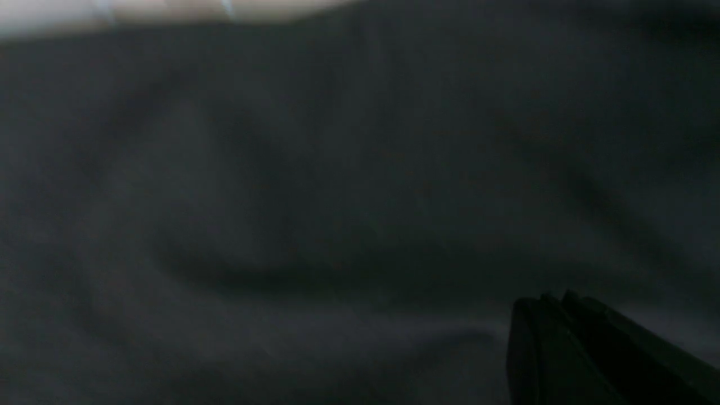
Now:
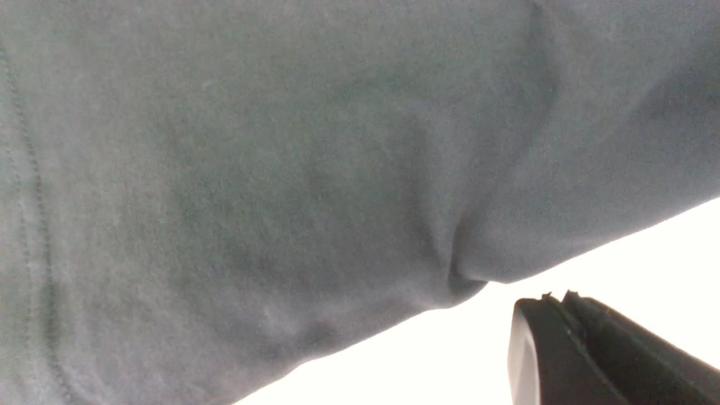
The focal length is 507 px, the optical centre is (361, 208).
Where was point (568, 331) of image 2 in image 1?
on the gripper
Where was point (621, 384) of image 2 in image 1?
on the gripper
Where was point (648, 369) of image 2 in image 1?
on the gripper
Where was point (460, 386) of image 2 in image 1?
out of view
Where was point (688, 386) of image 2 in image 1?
on the gripper
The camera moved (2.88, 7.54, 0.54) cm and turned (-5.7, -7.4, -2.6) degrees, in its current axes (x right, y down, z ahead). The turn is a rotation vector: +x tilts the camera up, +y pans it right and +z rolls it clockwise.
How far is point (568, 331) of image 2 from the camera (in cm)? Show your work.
Match in image 1: it moves with the camera, so can't triangulate
Depth by eye ≈ 9.9 cm
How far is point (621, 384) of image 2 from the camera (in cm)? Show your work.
Match in image 1: it moves with the camera, so can't triangulate
Depth by eye ≈ 9.0 cm
